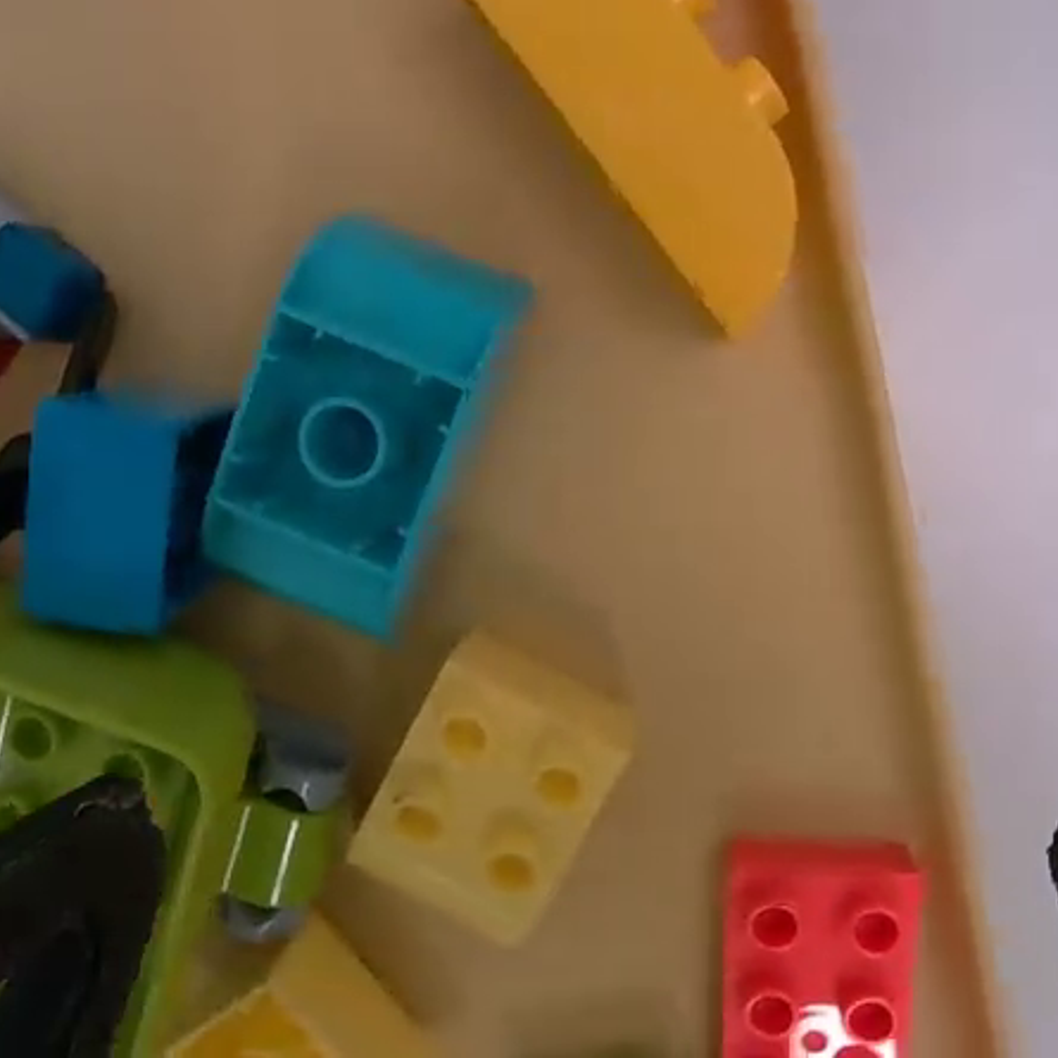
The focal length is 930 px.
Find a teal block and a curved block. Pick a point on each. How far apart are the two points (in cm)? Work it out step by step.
Teal block: at (357, 405), depth: about 13.5 cm
Curved block: at (643, 93), depth: about 11.5 cm
Offset in the image plane: about 5.5 cm
Depth offset = 13.5 - 11.5 = 2.0 cm
Straight-line distance = sqrt(offset in the image plane^2 + depth offset^2) = sqrt(5.5^2 + 2.0^2) = 5.9 cm
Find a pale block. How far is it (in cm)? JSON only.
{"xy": [493, 790], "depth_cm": 14.5}
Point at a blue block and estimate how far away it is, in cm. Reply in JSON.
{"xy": [112, 509], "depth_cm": 13.0}
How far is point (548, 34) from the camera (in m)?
0.12
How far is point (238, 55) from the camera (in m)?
0.15
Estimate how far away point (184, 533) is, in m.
0.14
